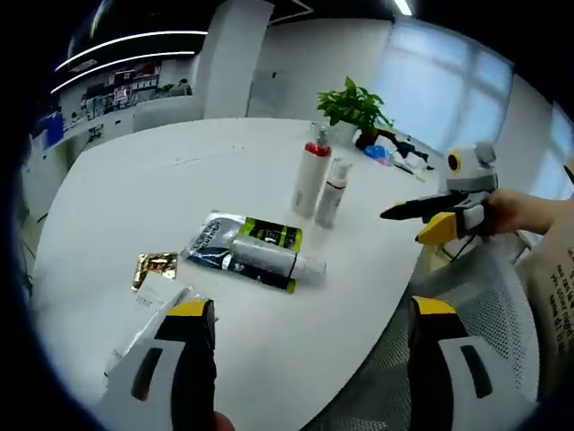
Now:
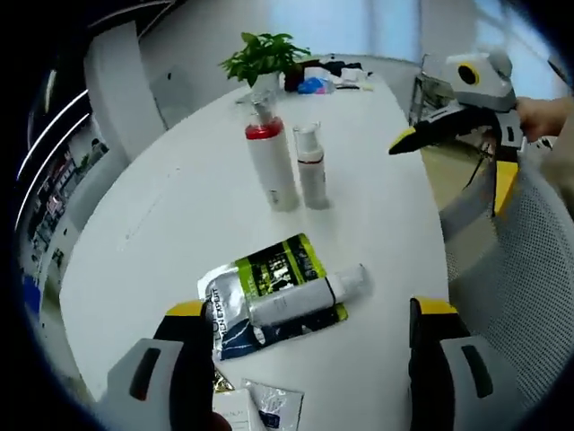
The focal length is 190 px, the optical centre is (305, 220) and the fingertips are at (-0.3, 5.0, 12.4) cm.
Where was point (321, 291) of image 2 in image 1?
[287, 256]
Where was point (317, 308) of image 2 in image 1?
[277, 266]
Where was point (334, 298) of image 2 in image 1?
[292, 266]
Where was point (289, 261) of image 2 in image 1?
[280, 239]
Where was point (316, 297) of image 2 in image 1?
[281, 257]
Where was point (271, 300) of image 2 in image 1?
[253, 241]
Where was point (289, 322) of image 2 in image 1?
[251, 267]
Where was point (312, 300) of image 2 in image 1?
[278, 257]
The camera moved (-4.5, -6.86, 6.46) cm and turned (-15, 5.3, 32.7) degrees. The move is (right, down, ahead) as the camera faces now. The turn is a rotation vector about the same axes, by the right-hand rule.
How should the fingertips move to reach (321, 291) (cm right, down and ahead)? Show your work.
Same point in image 1: (287, 256)
Lens distortion: small
With the camera's turn undone = (287, 256) rotated by (15, -5.3, -32.7) degrees = (279, 217)
Shift in y = 217 - 291 = -74 px
Pixels from centre = 217 - 220 = -3 px
Depth = (focal length * move down - pixels from centre * move ahead) / shift = (190 * (-6.86) - (-3) * 6.46) / (-74) = (-1303.4 - (-19.38)) / (-74) = -1284.02 / (-74) = 17.4 cm
Right of the camera ≈ 1.5 cm
Down from the camera ≈ 6.8 cm
Offset = (right, down, depth) - fingertips = (1.5, 6.8, 17.4) - (-0.3, 5.0, 12.4) = (1.8, 1.8, 5.0) cm
If I closed now, would that point be between the fingertips? no
